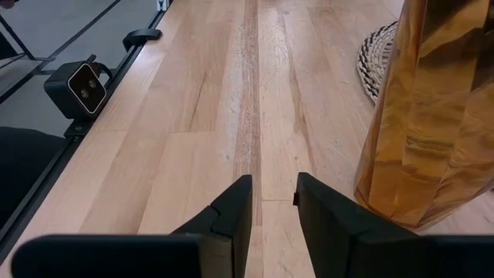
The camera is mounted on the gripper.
To be in line with the amber faceted cup located at (432, 116), the fingertips should slide 8 cm right.
The picture puts the amber faceted cup located at (432, 116) at a depth of 12 cm.
